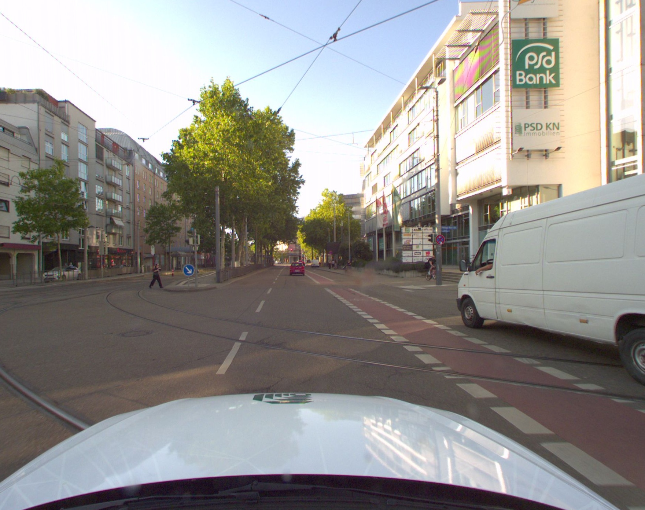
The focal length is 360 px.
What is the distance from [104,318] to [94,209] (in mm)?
53099

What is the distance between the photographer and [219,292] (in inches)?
682

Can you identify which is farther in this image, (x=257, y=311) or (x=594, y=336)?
(x=257, y=311)

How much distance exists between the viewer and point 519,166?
2948 centimetres

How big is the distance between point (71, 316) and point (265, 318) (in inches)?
229

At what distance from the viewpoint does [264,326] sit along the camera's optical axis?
27.8ft

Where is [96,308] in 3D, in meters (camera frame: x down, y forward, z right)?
(1.83, 11.38, -7.84)

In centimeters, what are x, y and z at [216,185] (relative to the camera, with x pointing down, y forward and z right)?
(-491, 2478, -776)

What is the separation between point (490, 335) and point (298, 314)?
4724 millimetres

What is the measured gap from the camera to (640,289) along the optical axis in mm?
4716

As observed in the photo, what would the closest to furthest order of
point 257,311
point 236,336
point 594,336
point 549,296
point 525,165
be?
point 594,336, point 549,296, point 236,336, point 257,311, point 525,165

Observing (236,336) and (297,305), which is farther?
(297,305)

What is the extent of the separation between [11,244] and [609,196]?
4575cm

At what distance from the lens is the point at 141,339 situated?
672cm

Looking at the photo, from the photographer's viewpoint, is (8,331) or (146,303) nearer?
(8,331)

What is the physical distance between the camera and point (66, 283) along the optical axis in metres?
24.6

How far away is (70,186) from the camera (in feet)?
84.8

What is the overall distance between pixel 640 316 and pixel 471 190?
33.2m

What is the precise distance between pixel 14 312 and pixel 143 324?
239 inches

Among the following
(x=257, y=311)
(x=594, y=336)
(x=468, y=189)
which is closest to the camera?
(x=594, y=336)

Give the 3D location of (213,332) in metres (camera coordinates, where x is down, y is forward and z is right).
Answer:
(1.71, 7.64, -2.45)

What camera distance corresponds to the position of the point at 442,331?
7.99 metres

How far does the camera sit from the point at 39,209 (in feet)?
83.6
